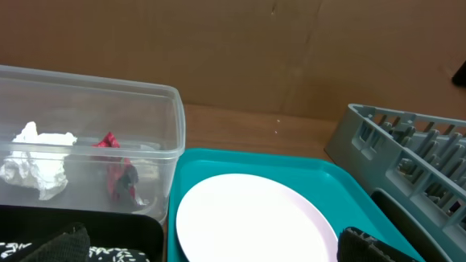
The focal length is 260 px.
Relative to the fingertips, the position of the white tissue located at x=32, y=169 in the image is higher.
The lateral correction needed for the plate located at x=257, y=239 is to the right.
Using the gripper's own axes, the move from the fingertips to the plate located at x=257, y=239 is 4.9 cm to the right, 15.6 cm down and 14.9 cm forward.
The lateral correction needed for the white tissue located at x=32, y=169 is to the left.
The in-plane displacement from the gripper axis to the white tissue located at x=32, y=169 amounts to 16.7 cm to the left and 5.2 cm down.
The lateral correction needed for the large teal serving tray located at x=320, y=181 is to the right.
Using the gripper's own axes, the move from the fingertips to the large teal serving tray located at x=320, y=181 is 17.6 cm to the right, 17.3 cm down and 29.5 cm forward.
